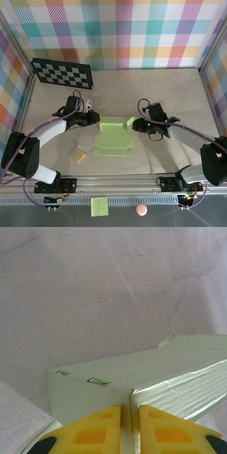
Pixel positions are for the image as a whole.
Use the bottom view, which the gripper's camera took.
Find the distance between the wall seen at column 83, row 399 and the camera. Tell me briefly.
About 4.7 in.
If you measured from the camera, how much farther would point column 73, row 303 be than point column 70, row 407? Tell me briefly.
It's 1.7 in farther away.
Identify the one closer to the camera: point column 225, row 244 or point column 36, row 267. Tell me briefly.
I'd say point column 36, row 267.
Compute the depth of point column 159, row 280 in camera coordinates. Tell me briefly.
About 10.1 in.
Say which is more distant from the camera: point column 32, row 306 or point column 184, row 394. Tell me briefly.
Point column 32, row 306.
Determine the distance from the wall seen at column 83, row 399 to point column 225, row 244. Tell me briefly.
Around 17.5 in.
